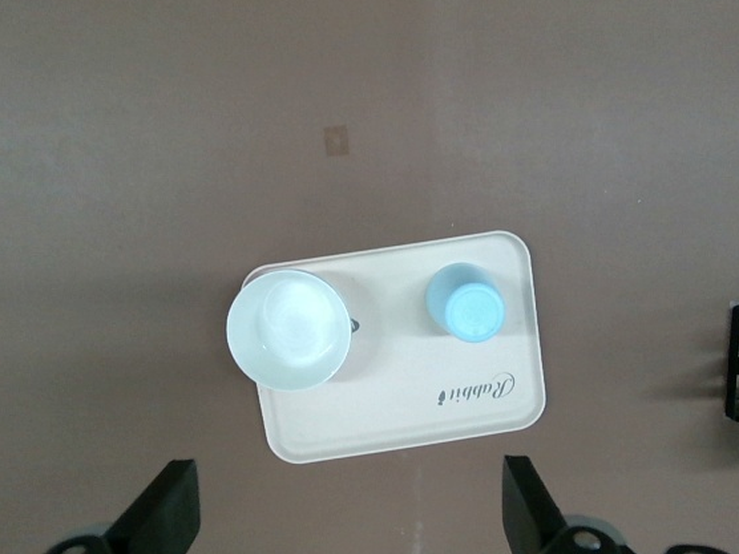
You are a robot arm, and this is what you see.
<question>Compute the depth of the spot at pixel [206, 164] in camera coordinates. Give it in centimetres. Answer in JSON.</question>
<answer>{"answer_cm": 53.1}</answer>
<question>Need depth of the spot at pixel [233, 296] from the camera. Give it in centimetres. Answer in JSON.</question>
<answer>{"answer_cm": 54.9}</answer>
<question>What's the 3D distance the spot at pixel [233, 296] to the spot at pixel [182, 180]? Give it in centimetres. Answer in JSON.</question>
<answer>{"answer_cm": 13.1}</answer>
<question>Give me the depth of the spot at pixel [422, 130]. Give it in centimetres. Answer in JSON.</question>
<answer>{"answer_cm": 52.6}</answer>
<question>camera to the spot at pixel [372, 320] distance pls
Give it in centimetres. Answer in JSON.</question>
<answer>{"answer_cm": 55.0}</answer>
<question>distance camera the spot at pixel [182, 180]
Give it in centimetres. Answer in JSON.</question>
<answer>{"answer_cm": 53.3}</answer>
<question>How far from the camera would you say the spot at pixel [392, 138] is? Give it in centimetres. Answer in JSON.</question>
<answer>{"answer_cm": 52.7}</answer>
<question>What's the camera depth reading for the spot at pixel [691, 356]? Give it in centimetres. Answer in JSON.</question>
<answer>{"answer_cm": 55.5}</answer>
